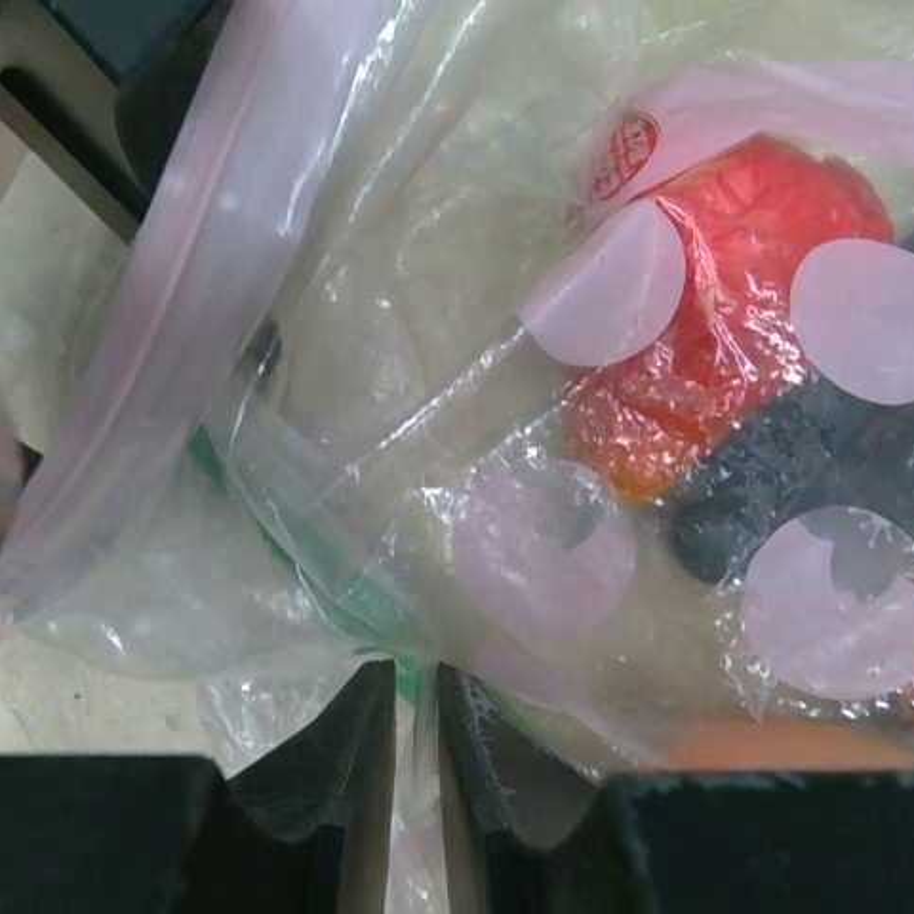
**Question:** Does the red pepper at (726, 326) appear on the right-hand side relative to the gripper?
**Answer:** Yes

**Question:** How far in the gripper's pointing direction does the red pepper at (726, 326) lie beyond the fingertips? A rough figure will do.
**Answer:** 0.03 metres

